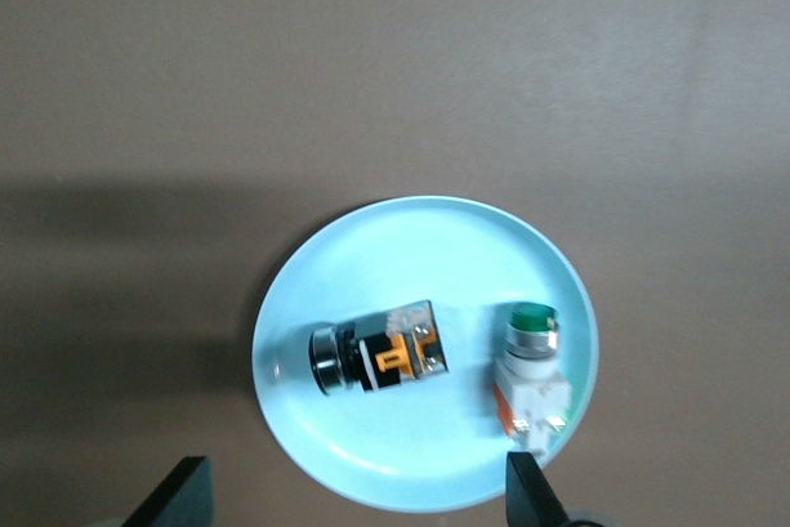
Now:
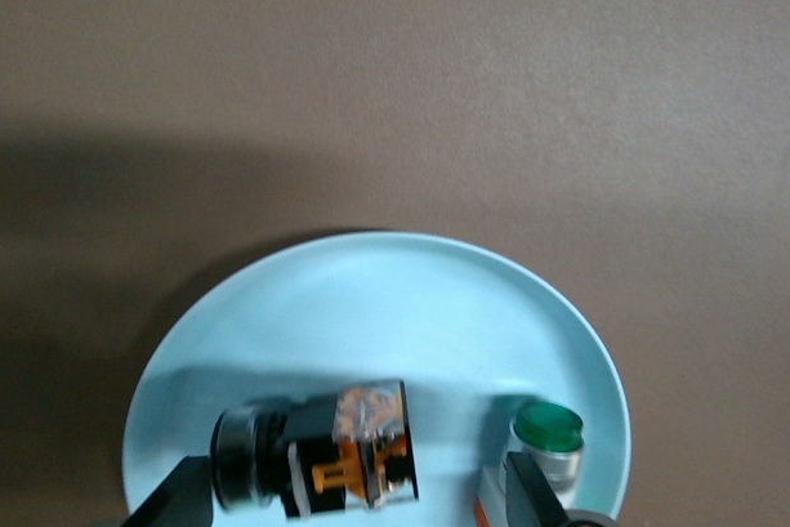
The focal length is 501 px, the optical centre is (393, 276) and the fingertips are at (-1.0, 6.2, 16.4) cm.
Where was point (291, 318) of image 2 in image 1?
[347, 267]
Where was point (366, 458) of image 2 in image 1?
[410, 345]
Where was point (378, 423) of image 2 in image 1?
[415, 324]
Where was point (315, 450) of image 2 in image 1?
[376, 343]
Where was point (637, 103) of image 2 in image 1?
[568, 86]
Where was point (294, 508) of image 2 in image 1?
[368, 384]
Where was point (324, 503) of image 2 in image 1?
[386, 379]
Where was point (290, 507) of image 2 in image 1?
[366, 383]
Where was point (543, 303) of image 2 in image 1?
[520, 235]
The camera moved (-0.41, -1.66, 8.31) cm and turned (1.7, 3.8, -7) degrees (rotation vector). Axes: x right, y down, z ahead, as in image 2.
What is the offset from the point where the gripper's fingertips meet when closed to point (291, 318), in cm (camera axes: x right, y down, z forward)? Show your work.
Same point in image 1: (347, 267)
Lens distortion: small
Without the rotation = (347, 267) rotated by (-1.7, -3.8, 7) degrees = (314, 274)
Disparity in y = 274 − 318 = -44 px
Pixels from centre = 274 − 276 = -2 px
Depth = (focal length × move down − pixels from centre × move ahead) / disparity = (501 × (-1.66) − (-2) × 8.31) / (-44) = (-831.66 − (-16.62)) / (-44) = -815.04 / (-44) = 18.5 cm
Right of the camera = (x − centre x) × depth / focal length = (291 − 393) × 18.5 / 501 = -3.8 cm
Down from the camera = (y − centre y) × depth / focal length = (318 − 276) × 18.5 / 501 = 1.6 cm
From the fingertips = (right, down, depth) − fingertips = (-3.8, 1.6, 18.5) − (-1.0, 6.2, 16.4) = (-2.8, -4.6, 2.1) cm
Would the fingertips close on that exact spot? no
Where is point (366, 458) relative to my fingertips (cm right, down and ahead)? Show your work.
Same point in image 1: (410, 345)
Lens distortion: small
Without the rotation = (410, 345) rotated by (-1.7, -3.8, 7) degrees = (367, 360)
Disparity in y = 360 − 458 = -98 px
Pixels from centre = 360 − 276 = 84 px
Depth = (focal length × move down − pixels from centre × move ahead) / disparity = (501 × (-1.66) − 84 × 8.31) / (-98) = (-831.66 − 698.04) / (-98) = -1529.7 / (-98) = 15.6 cm
Right of the camera = (x − centre x) × depth / focal length = (366 − 393) × 15.6 / 501 = -0.8 cm
Down from the camera = (y − centre y) × depth / focal length = (458 − 276) × 15.6 / 501 = 5.7 cm
From the fingertips = (right, down, depth) − fingertips = (-0.8, 5.7, 15.6) − (-1.0, 6.2, 16.4) = (0.2, -0.5, -0.8) cm
Would the fingertips close on that exact spot? yes
